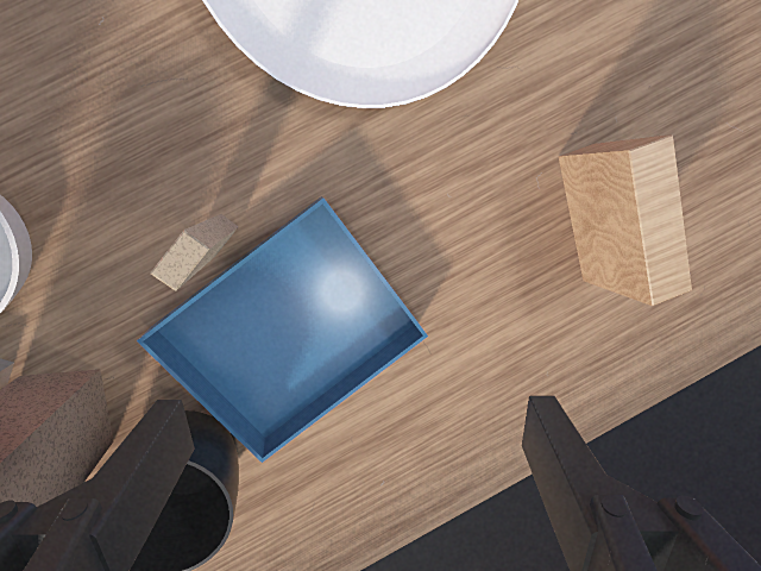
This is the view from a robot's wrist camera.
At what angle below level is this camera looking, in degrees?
73 deg
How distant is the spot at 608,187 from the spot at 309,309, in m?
0.21 m
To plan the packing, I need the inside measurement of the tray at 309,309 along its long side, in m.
0.14 m
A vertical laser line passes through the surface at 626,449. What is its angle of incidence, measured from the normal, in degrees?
90 deg
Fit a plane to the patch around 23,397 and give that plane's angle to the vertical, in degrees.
0 deg
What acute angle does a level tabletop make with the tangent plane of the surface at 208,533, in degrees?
88 deg
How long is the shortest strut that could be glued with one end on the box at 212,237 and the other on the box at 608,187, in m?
0.23 m
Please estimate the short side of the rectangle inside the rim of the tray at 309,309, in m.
0.11 m
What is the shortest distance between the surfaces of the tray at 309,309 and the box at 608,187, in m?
0.14 m
